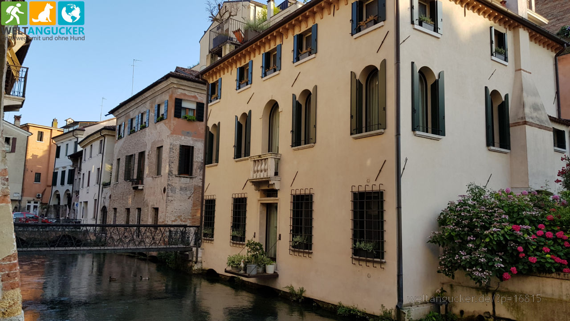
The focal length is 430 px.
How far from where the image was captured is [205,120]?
64.0 feet

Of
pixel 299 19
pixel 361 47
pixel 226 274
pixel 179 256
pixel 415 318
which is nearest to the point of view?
pixel 415 318

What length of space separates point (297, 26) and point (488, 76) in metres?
6.05

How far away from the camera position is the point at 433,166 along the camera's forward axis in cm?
1089

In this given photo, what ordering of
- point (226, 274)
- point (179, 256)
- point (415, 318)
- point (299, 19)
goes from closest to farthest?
point (415, 318)
point (299, 19)
point (226, 274)
point (179, 256)

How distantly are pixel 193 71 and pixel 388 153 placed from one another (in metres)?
19.6

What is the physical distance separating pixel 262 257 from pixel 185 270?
6.54 metres

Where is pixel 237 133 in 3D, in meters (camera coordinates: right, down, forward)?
(-1.88, -1.07, 16.97)

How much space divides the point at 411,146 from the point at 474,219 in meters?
2.18

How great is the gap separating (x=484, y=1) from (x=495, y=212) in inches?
247

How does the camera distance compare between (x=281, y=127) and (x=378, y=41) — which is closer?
(x=378, y=41)

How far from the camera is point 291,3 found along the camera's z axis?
69.2 feet

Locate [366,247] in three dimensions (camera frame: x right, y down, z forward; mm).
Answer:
(2011, 2131, 10648)

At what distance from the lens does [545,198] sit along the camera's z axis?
33.7 ft

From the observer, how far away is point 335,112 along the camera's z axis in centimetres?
1234

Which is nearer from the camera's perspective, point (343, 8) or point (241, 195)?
point (343, 8)

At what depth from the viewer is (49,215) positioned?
4819 centimetres

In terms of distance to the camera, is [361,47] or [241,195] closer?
[361,47]

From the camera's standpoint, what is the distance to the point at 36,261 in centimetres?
2430

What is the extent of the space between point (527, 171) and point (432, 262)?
443 cm

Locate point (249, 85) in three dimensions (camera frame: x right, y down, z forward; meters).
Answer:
(-1.37, -2.86, 16.59)

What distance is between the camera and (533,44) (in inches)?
575

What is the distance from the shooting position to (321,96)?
1296cm
